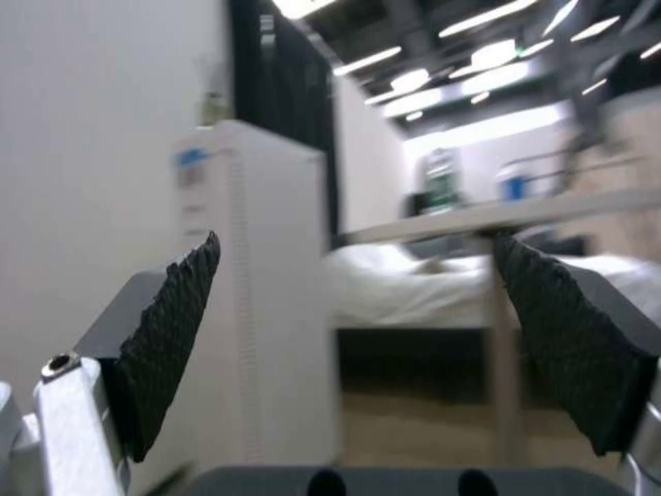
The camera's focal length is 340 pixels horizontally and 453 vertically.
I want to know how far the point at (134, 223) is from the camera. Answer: approximately 143.2 cm
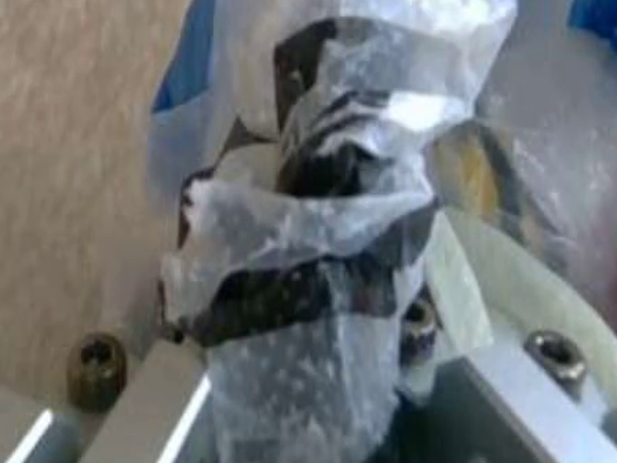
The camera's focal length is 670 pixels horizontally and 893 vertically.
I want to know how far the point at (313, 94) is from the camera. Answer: approximately 10.2 cm
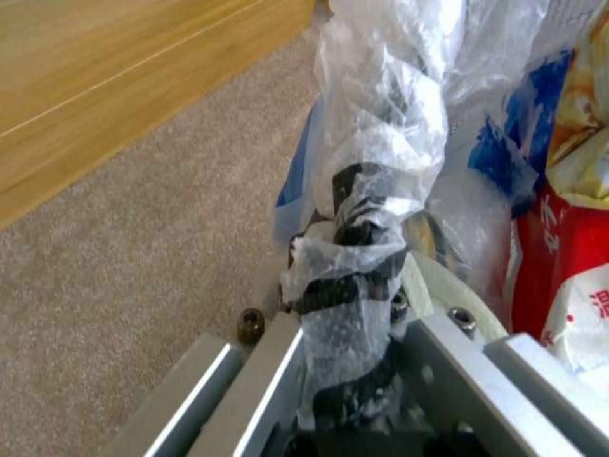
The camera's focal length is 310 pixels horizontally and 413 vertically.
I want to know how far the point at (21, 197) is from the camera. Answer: approximately 33.5 cm
